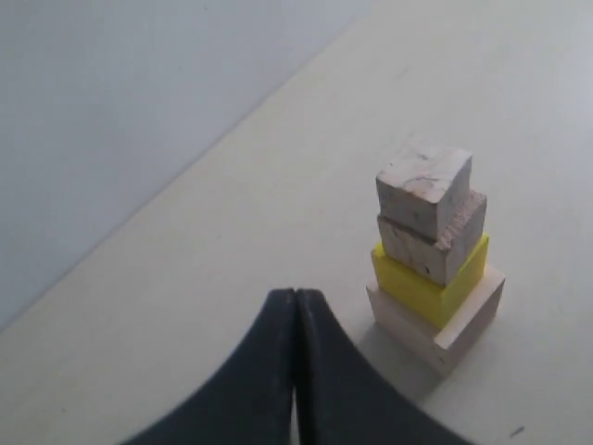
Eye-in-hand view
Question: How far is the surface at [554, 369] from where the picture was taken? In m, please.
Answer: 0.391

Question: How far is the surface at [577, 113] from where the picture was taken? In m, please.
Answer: 0.530

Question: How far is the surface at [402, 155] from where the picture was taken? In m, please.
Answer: 0.267

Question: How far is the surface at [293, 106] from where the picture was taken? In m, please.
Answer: 0.652

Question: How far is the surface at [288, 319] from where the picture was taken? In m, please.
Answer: 0.098

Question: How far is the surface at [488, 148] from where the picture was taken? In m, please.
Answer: 0.532

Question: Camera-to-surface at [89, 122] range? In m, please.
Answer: 0.493

